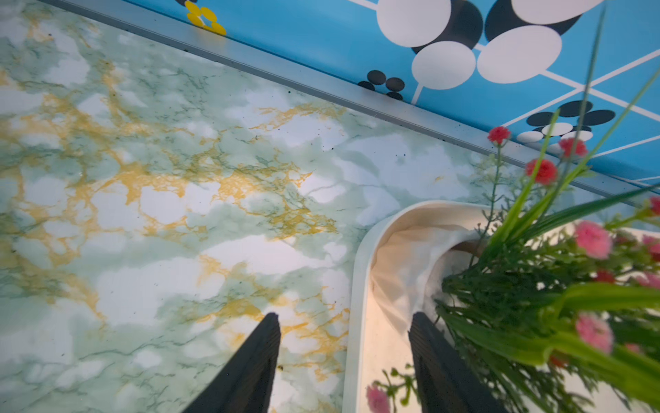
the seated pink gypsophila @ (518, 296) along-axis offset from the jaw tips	12mm.
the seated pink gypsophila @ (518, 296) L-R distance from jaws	Right: 81mm.
